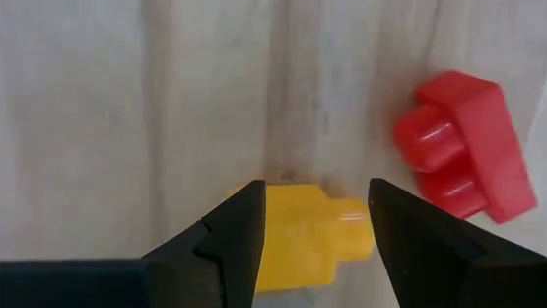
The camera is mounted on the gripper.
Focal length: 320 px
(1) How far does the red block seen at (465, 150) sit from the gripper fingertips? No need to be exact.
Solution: 6 centimeters
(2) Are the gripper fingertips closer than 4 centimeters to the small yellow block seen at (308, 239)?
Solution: yes
